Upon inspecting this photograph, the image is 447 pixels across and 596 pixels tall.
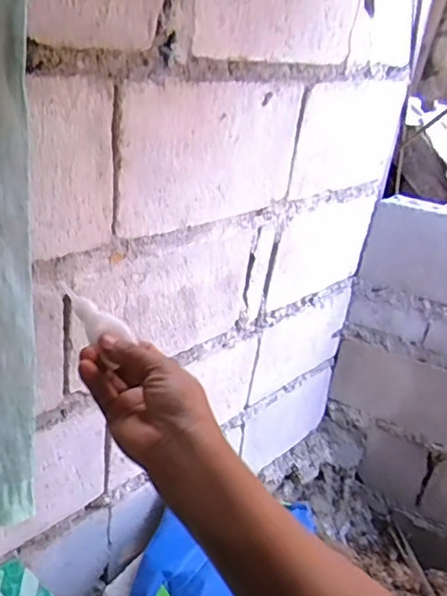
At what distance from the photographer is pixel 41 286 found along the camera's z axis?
2.152 ft

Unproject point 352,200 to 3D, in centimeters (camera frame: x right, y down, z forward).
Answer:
(26.7, -19.6, 126.6)

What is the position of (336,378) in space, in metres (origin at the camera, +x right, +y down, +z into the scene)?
(0.288, 0.214, 1.478)

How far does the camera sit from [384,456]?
1448mm

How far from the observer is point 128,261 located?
2.491 feet

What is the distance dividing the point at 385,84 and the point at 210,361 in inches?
25.05

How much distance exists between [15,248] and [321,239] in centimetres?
71.7

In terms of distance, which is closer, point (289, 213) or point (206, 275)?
point (206, 275)

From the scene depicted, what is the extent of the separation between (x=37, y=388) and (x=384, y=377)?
96.8cm

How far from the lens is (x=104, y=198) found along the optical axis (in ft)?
2.301

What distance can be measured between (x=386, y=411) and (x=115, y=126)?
1033 mm

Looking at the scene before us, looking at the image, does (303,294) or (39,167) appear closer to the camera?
(39,167)

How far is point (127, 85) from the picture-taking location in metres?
0.683

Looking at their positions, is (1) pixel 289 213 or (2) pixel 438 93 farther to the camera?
(2) pixel 438 93

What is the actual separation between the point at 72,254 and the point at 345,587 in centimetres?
48.3

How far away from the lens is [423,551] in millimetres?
1392

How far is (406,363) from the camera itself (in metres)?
1.373

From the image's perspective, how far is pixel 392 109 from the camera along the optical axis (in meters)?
1.286

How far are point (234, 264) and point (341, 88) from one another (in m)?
0.365

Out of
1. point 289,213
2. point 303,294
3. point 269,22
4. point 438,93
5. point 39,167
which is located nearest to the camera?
point 39,167

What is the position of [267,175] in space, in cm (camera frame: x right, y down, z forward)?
(6.6, -19.3, 96.4)

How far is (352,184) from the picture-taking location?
4.042 feet

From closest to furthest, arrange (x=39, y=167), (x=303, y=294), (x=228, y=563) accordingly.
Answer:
(x=228, y=563) → (x=39, y=167) → (x=303, y=294)
